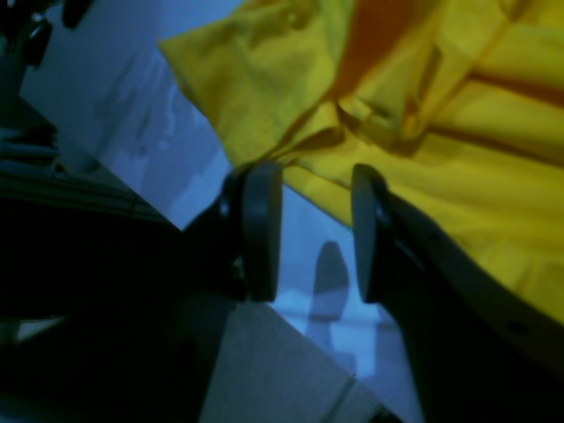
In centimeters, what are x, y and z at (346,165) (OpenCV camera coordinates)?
(4.1, -2.9, 20.2)

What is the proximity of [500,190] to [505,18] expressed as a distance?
3.42 inches

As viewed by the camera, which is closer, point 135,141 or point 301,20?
point 301,20

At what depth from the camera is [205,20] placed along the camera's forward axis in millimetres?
342

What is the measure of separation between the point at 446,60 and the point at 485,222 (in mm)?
88

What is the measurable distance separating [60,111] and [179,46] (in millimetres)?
469

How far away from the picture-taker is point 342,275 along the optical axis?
0.19 metres

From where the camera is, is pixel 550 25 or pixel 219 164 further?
pixel 219 164

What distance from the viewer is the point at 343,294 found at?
0.618ft

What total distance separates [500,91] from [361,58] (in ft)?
0.28

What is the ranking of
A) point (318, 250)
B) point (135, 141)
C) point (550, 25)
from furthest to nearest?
point (135, 141), point (318, 250), point (550, 25)

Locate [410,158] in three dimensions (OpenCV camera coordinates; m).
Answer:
(0.073, -0.030, 0.175)

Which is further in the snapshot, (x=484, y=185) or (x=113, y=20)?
(x=113, y=20)

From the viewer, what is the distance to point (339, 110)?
8.20 inches

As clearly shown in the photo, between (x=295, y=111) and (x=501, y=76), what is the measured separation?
125mm

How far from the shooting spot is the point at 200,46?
268 millimetres

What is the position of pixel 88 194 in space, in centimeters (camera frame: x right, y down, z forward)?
(-50.5, -4.5, 89.9)

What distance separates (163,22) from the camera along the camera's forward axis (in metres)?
0.41

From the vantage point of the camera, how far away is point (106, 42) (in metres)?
0.53

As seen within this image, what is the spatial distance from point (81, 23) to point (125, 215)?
488 mm

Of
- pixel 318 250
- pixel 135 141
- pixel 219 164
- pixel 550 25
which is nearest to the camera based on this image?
pixel 550 25

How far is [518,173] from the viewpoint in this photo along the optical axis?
0.458 feet

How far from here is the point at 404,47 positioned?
0.596 ft
